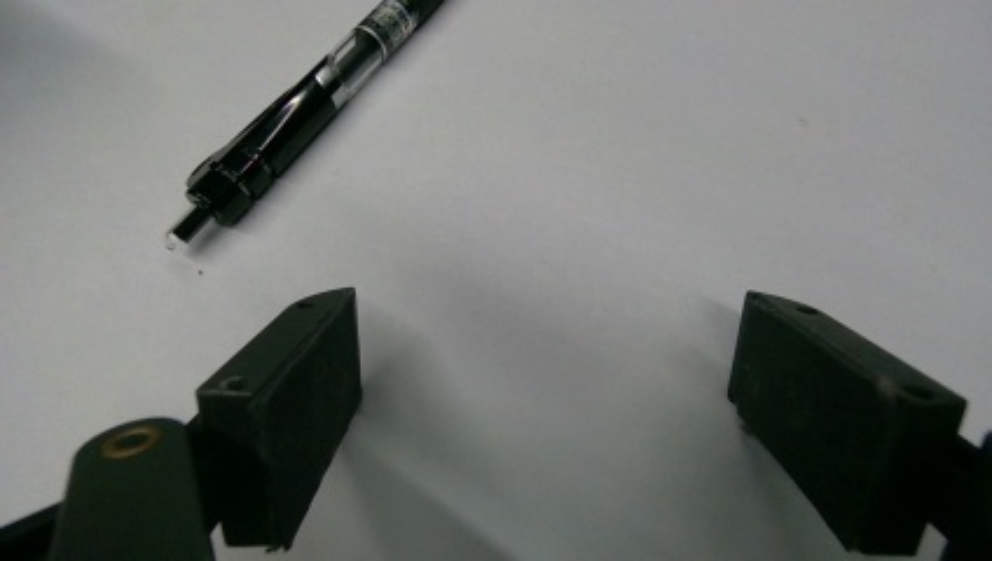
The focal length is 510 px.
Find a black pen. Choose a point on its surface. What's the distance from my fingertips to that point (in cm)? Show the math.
Where the fingertips would meet: at (535, 309), depth ≈ 11.2 cm
Black pen: at (235, 174), depth ≈ 11.9 cm
Ahead = object depth − fingertip depth = 11.9 − 11.2 = 0.7 cm
Right of the fingertips ≈ -7.0 cm
Down from the fingertips ≈ -3.1 cm
Total distance = √(ahead² + right² + down²) = √(0.7² + (-7.0)² + (-3.1)²) = 7.7 cm
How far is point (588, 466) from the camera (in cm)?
9.6
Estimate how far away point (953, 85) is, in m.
0.15
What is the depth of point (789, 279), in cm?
11.5
